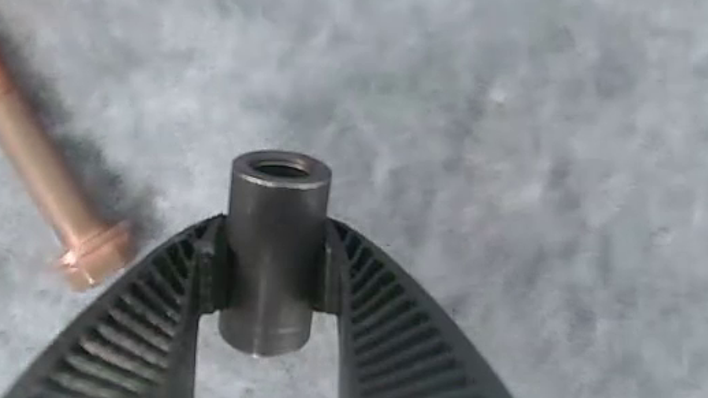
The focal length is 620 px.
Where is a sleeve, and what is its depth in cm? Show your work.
Pixel: (278, 205)
Endpoints: (268, 356), (282, 150)
Size in the image = sqrt((282 - 268)^2 + (356 - 150)^2) = 206 px
True size: about 4.1 cm
Depth = focal length * true size / size in the image = 620 * 4.1 / 206 = 12.3 cm
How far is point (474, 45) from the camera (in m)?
0.144
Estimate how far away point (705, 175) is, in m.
0.146
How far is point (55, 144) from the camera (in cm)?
14.5
